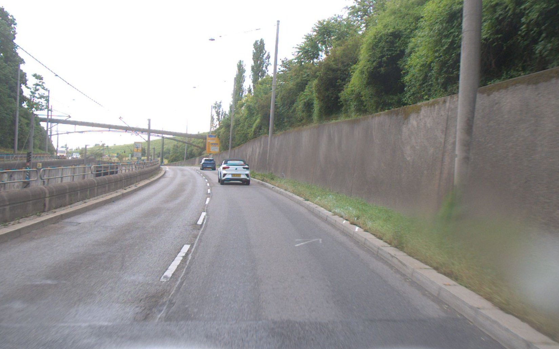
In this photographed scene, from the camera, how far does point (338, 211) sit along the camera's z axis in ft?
47.7

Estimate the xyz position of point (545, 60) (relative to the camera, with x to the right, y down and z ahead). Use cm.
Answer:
(529, -215, 1076)

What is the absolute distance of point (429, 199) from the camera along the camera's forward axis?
1121 centimetres

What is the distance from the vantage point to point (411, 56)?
1690cm

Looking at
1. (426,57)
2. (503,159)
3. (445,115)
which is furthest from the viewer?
(426,57)

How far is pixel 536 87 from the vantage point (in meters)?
7.60

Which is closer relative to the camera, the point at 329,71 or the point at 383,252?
the point at 383,252

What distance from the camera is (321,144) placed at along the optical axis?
2503 centimetres

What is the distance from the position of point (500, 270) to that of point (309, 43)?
30515mm

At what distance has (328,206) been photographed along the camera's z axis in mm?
16225

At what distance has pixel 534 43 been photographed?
10623 mm

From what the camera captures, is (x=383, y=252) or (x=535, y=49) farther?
(x=535, y=49)

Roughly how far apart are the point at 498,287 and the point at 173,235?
708cm

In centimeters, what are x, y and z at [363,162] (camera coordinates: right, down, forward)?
(267, -37, 1735)

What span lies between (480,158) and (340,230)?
12.5 ft

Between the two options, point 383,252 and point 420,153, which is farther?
point 420,153

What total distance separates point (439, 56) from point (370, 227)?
5171 mm

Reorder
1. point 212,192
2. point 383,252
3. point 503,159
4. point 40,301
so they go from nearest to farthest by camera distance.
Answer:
point 40,301, point 503,159, point 383,252, point 212,192

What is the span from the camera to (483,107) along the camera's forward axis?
9227mm

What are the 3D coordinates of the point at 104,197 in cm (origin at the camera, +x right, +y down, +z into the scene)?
(-572, 73, 1802)

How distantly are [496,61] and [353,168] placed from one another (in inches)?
274

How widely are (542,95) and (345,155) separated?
1275 cm

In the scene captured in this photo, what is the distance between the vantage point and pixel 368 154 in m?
16.9
